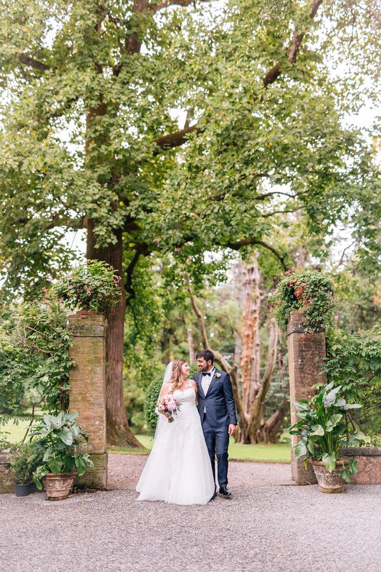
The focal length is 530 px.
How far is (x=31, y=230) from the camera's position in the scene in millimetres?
14234

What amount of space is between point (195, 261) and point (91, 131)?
5.11 metres

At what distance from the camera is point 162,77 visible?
13.8m

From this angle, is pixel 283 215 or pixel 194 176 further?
pixel 283 215

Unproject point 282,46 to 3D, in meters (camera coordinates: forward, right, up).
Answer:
(14.98, 2.63, 6.82)

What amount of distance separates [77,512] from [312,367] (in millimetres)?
4182

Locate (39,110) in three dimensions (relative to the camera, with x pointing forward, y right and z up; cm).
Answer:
(1384, -398, 462)

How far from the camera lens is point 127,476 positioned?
10078mm

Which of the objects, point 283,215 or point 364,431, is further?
point 283,215

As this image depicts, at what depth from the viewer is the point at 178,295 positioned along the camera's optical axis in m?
18.8

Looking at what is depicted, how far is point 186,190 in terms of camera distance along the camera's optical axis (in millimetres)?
13320

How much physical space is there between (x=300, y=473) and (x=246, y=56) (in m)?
9.99

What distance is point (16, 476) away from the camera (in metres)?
7.90

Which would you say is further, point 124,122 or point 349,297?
point 349,297

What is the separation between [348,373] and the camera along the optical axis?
8.60 metres

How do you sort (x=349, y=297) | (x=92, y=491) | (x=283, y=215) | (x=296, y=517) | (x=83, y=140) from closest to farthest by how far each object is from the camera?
1. (x=296, y=517)
2. (x=92, y=491)
3. (x=83, y=140)
4. (x=349, y=297)
5. (x=283, y=215)

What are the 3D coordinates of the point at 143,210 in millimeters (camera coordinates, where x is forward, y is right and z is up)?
(14234, -1279, 2035)

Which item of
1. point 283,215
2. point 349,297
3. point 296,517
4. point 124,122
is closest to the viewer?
point 296,517

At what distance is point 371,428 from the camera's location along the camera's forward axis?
8695 mm

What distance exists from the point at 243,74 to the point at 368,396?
27.6 ft

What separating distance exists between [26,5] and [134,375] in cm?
1609

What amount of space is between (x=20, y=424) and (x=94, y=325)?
1957 millimetres

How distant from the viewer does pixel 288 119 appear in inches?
549
